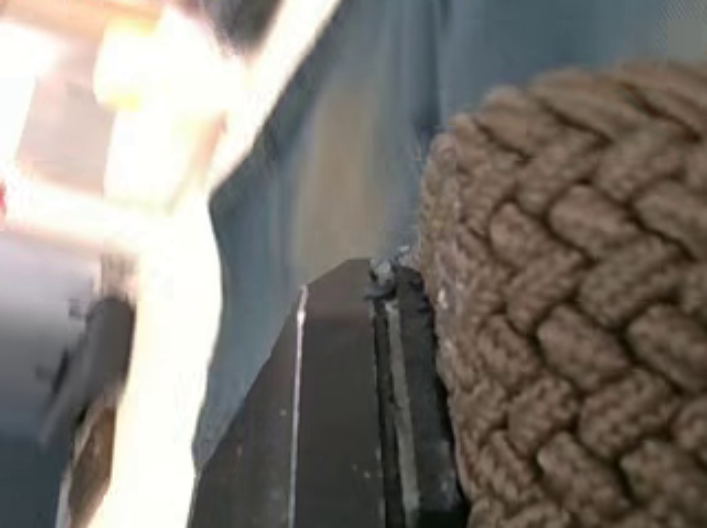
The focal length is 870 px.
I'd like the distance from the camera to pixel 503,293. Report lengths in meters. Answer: 0.061 meters.
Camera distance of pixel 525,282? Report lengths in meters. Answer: 0.060 meters.
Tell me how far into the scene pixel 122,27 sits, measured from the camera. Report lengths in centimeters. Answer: 70.1 centimeters.
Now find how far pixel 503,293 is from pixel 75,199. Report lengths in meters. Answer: 0.812 meters.
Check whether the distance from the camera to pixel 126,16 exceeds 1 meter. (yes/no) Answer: No.
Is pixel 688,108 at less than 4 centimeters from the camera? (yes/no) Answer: No.
